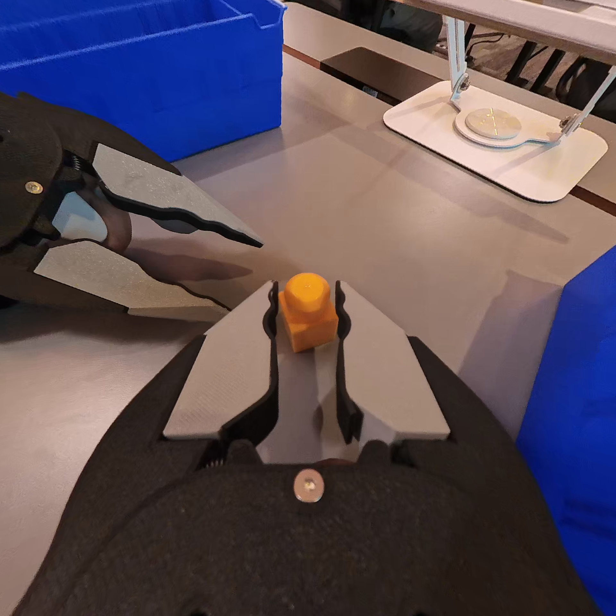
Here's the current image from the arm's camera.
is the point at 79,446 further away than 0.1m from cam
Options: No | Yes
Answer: Yes
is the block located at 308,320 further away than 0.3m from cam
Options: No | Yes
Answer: No
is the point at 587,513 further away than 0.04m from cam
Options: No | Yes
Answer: Yes
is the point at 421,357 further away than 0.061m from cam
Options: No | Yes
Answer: Yes
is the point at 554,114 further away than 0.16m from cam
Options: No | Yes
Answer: Yes
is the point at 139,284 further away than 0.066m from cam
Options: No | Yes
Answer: Yes
